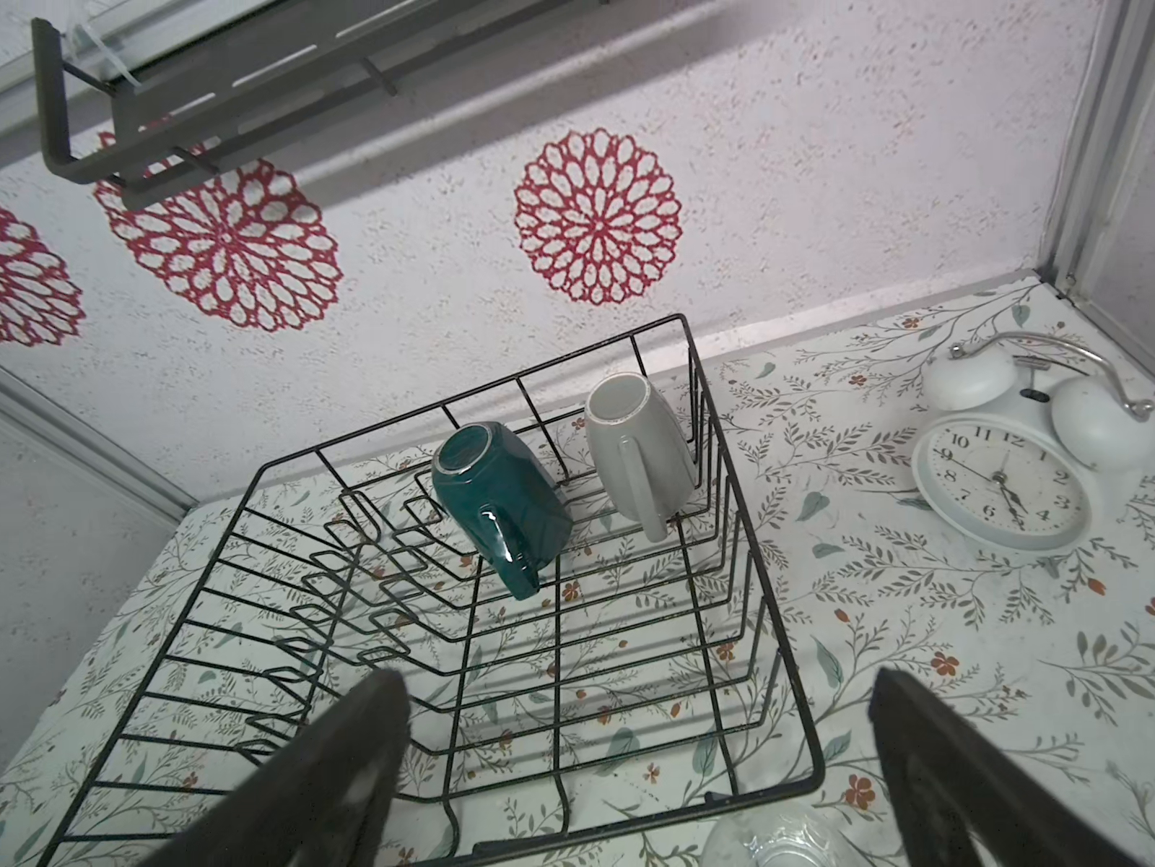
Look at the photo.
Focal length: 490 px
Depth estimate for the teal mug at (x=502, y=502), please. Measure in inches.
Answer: 14.8 inches
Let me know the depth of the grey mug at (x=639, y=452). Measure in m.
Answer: 0.360 metres
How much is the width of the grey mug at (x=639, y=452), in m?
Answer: 0.072 metres
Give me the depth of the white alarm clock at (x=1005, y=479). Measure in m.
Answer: 0.306 metres
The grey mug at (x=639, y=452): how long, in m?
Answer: 0.119 metres
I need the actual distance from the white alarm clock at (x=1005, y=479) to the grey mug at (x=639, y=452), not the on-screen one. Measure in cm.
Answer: 23.9 centimetres
